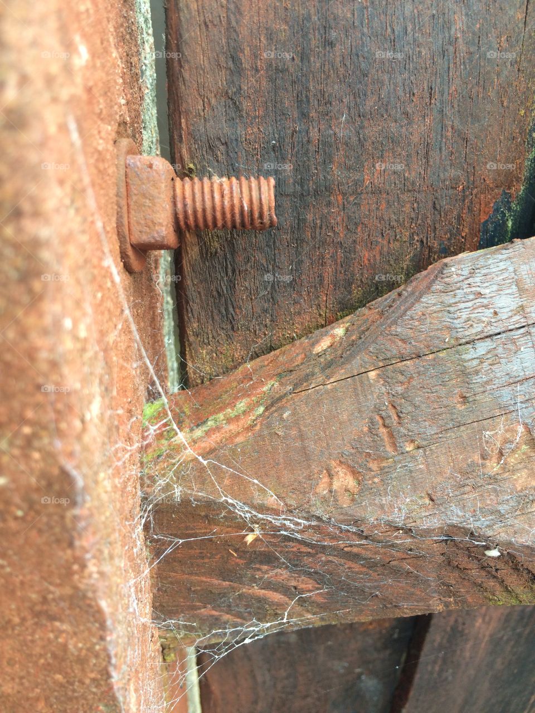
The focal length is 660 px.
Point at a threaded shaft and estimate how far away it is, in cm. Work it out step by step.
Location: (225, 203)
Opposite edges: (175, 203), (274, 204)
Size in the image = sqrt((274 - 175)**2 + (204 - 203)**2) = 99 px
Physical size ~ 2.1 cm
Distance from the camera = focal length * physical size / size in the image = 660 * 2.1 / 99 = 14.0 cm
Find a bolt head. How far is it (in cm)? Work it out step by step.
Location: (150, 203)
Opposite edges: (145, 156), (155, 249)
Size in the image = sqrt((155 - 145)**2 + (249 - 156)**2) = 94 px
Physical size ~ 1.8 cm
Distance from the camera = focal length * physical size / size in the image = 660 * 1.8 / 94 = 12.6 cm
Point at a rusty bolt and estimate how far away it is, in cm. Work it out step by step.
Location: (181, 205)
Opposite edges: (117, 205), (274, 203)
Size in the image = sqrt((274 - 117)**2 + (205 - 203)**2) = 157 px
Physical size ~ 3.2 cm
Distance from the camera = focal length * physical size / size in the image = 660 * 3.2 / 157 = 13.5 cm
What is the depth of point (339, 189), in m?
0.154
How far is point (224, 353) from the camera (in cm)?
16.3
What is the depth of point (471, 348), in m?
0.135
